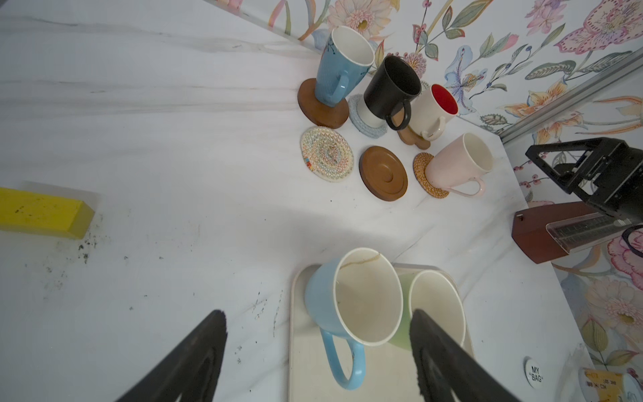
What planar move lines the claw up with the tray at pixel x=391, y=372, no forward motion?
About 0.100 meters to the right and 0.251 meters down.
How far must I translate sideways so my jaws align with the pale green cup?
Close to 0.142 meters to the right.
Along the approach vector, what's the offset from the TCP to the pale green cup?
It's 0.142 meters.
What is the forward (approach-axis) distance from the jaw tips to the tray?
0.110 meters more.
